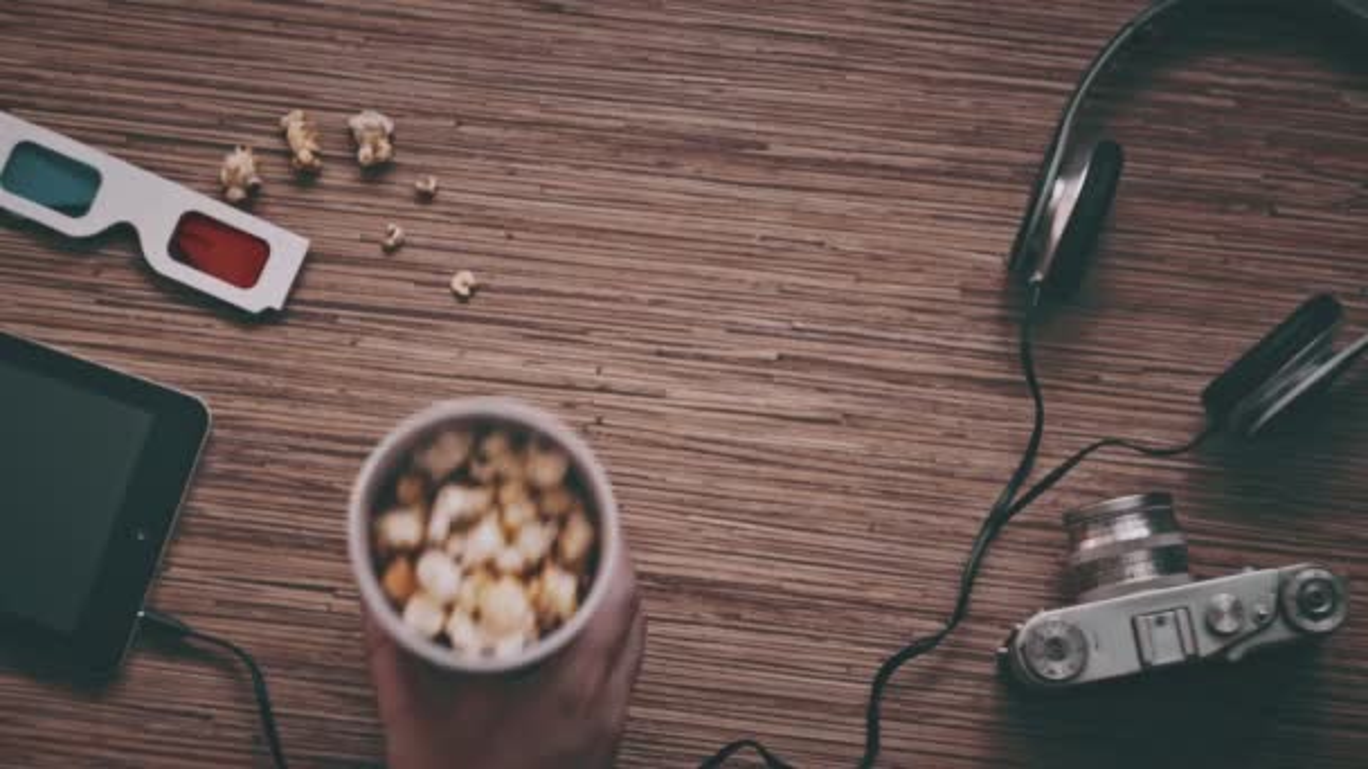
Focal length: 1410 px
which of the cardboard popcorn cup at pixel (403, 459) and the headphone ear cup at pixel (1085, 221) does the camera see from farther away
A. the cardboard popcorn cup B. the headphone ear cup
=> B
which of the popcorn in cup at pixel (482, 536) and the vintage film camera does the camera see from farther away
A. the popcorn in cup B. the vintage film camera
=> B
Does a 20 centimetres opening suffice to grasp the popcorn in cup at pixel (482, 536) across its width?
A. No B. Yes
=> B
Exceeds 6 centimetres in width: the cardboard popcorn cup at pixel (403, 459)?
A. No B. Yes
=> B
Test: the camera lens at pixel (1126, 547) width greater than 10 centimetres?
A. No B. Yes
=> A
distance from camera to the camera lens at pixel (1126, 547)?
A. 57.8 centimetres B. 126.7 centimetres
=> A
